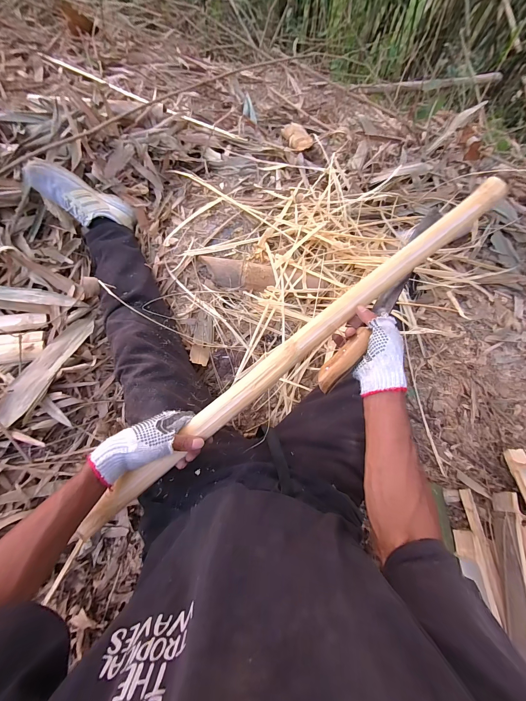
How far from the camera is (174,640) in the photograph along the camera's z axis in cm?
21.7

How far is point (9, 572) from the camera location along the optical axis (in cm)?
29.6

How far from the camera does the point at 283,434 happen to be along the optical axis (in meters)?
0.54

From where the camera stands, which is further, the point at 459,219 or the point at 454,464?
the point at 454,464

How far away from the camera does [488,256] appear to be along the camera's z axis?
838 millimetres

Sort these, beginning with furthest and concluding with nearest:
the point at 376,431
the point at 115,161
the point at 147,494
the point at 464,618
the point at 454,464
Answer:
the point at 115,161
the point at 454,464
the point at 147,494
the point at 376,431
the point at 464,618

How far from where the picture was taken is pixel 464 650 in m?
0.21

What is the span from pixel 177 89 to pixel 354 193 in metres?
0.91

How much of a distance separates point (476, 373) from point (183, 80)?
4.968 ft

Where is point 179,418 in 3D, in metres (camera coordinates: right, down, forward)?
(-0.127, 0.103, 0.427)

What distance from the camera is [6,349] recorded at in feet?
1.94

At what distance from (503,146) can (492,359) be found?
3.184ft

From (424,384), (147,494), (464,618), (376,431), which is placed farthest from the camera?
(424,384)

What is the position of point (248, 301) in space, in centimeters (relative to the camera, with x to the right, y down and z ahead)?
(-3.6, -12.4, 70.1)

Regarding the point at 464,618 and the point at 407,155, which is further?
the point at 407,155

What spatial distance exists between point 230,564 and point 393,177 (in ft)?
2.96

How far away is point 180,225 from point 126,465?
1.989 feet

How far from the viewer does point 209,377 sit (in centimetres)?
67.3

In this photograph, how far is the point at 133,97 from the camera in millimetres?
990

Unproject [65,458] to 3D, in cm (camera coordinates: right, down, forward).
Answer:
(-40.4, 22.1, 57.3)

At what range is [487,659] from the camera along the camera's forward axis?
207 mm

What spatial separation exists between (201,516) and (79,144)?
95.2 centimetres

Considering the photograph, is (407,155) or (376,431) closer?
(376,431)
